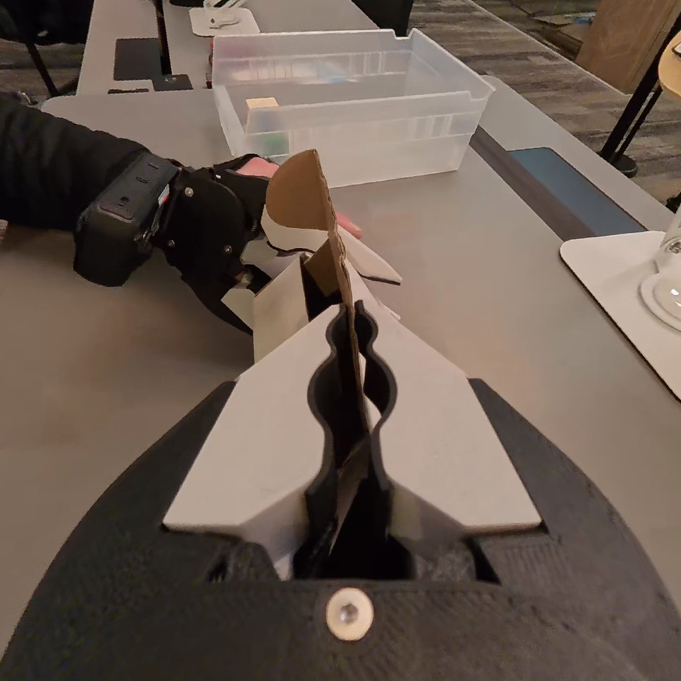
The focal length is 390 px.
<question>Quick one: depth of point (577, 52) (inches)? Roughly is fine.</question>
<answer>About 122 in.</answer>
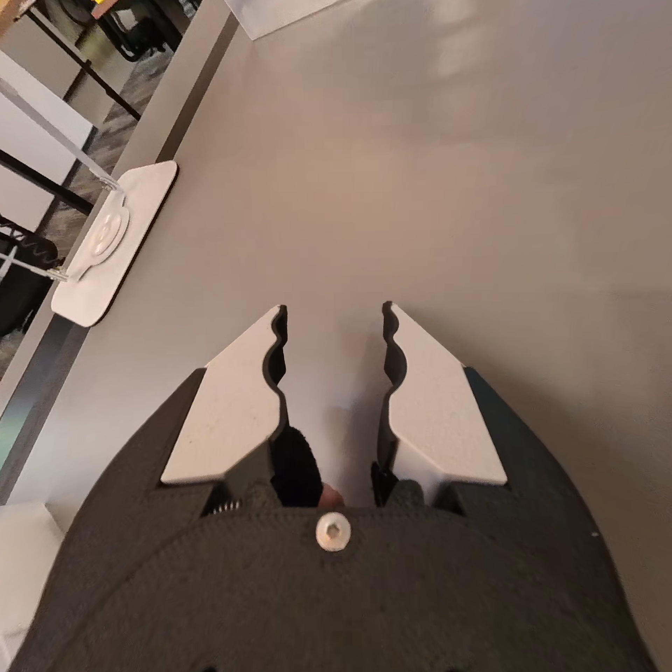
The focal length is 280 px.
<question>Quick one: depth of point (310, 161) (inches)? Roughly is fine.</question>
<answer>About 9 in.</answer>
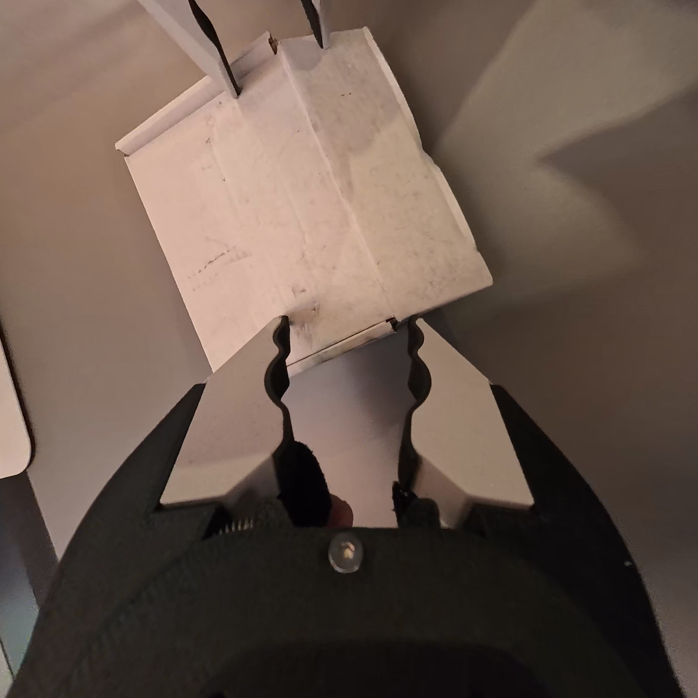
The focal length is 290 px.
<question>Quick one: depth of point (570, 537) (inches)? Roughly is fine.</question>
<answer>About 2 in.</answer>
